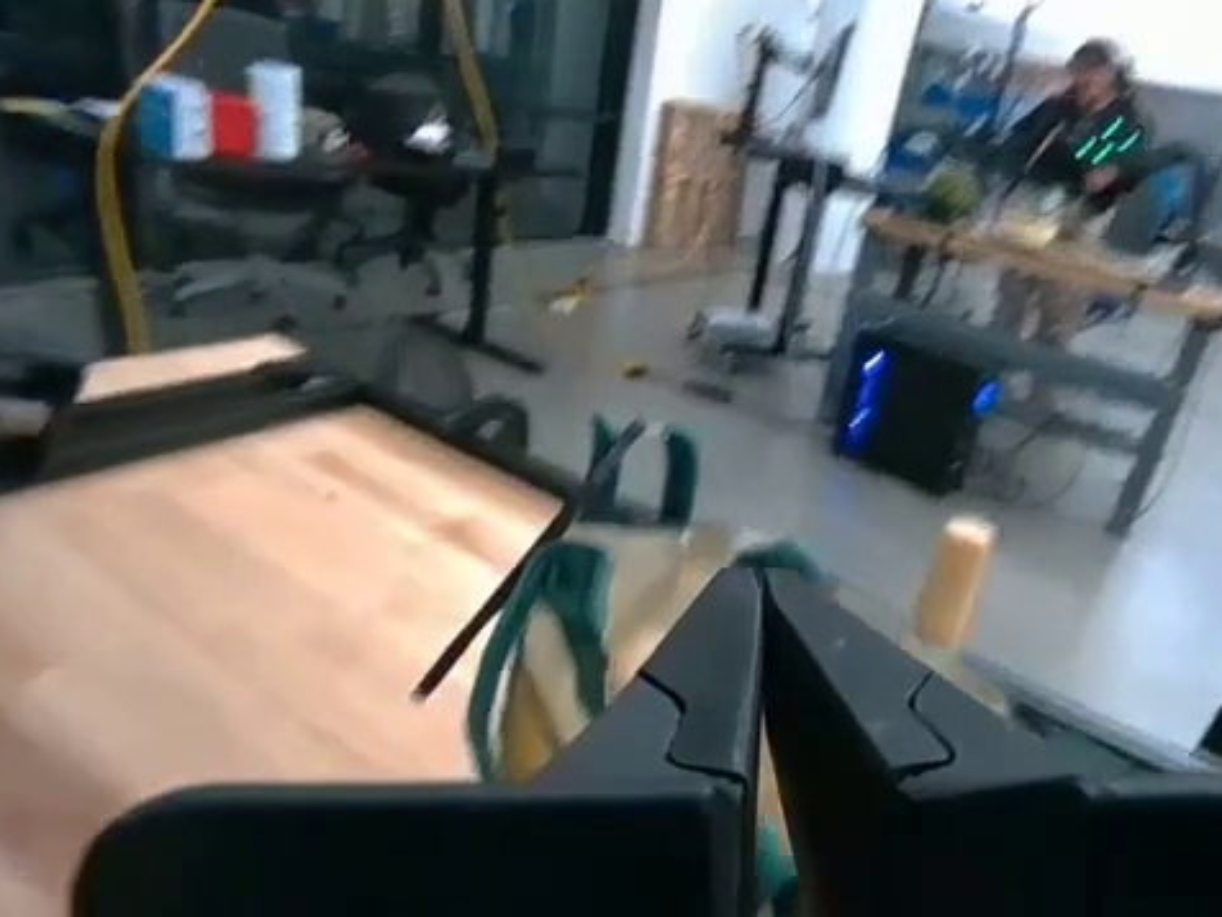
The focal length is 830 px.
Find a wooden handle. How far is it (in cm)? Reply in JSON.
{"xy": [946, 604], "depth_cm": 26.1}
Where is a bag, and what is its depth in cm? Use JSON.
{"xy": [563, 622], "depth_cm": 23.7}
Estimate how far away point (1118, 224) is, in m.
2.939
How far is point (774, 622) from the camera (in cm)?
8.8
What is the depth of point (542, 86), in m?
4.651
